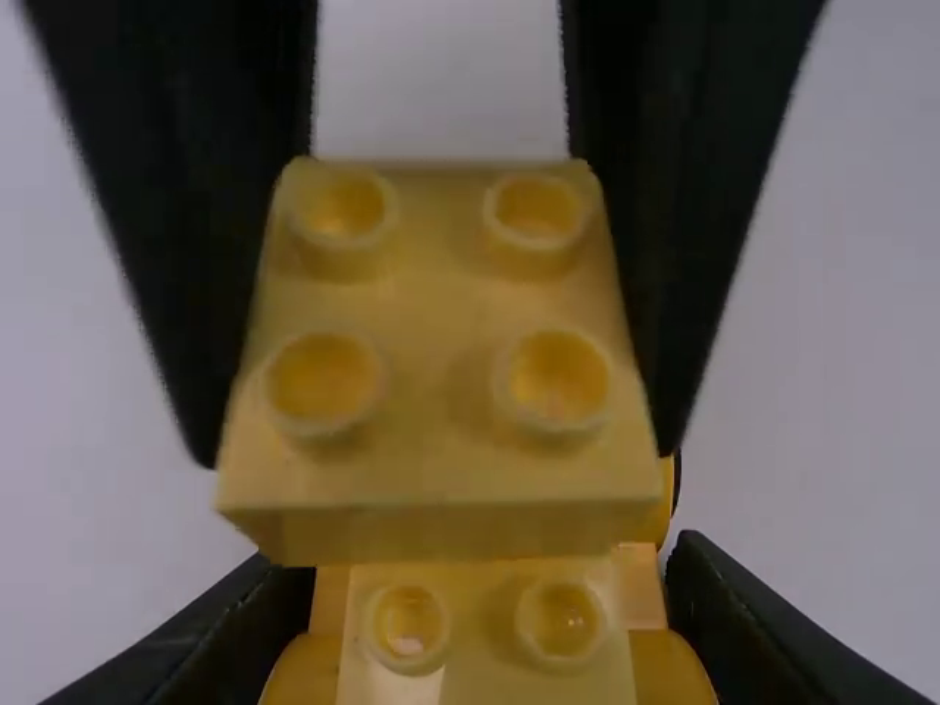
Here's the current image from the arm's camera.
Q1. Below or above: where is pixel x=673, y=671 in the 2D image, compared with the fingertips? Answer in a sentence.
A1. In the 2D image, pixel x=673, y=671 is below the fingertips.

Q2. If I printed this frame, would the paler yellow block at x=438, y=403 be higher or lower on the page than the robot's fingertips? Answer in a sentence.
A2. The paler yellow block at x=438, y=403 is higher in the frame.

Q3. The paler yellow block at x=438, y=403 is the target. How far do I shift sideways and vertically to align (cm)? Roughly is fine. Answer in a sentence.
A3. The sideways and vertical offset from the gripper's axis to the paler yellow block at x=438, y=403 is 0 cm to the left and 5 cm up.

